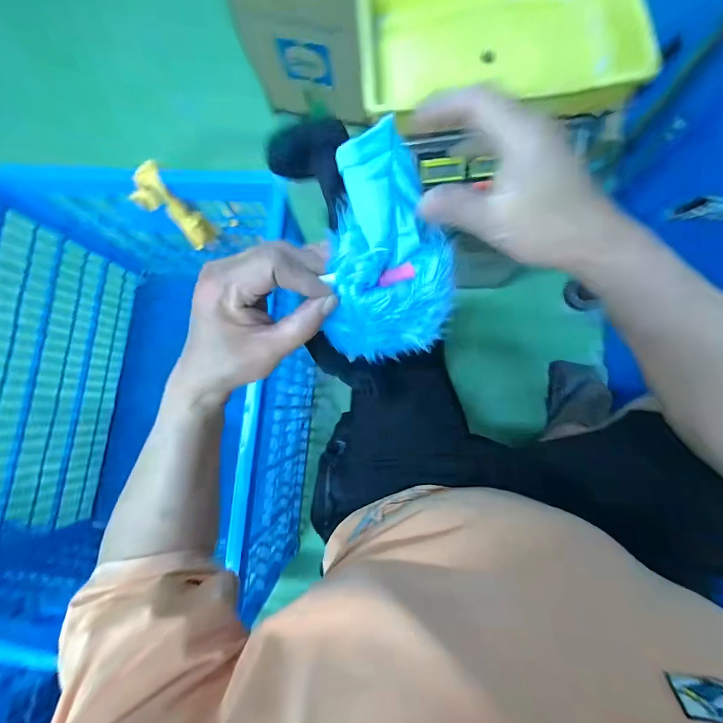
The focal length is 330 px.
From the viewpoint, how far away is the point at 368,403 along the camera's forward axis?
1.644 feet

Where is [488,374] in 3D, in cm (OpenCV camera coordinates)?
(35.4, 3.7, 92.6)

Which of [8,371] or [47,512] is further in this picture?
[47,512]

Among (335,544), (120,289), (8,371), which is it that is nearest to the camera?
(335,544)

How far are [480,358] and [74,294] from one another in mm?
1069

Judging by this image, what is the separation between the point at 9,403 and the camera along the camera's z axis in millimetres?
695

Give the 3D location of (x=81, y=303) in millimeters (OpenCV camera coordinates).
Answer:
(-715, -149, 846)

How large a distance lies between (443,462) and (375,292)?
35.4 centimetres

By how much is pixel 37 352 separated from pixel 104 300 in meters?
0.23

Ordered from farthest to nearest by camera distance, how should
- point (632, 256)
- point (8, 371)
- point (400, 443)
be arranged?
point (8, 371) > point (400, 443) > point (632, 256)

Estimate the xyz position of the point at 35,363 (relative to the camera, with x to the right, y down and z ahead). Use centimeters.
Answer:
(-72.9, 0.4, 74.0)

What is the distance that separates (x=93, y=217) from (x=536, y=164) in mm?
933

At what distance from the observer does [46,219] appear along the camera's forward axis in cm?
75.9

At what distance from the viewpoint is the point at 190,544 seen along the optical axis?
0.30 m

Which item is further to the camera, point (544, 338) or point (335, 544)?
point (544, 338)

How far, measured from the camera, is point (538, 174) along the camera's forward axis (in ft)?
0.68

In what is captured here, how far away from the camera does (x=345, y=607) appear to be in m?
0.21

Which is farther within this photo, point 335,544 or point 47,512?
point 47,512

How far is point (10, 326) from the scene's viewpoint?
68.3cm

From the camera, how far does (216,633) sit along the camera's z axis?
0.879ft

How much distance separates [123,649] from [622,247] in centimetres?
41.7

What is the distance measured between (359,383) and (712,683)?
400 millimetres

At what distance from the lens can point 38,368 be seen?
0.75 meters
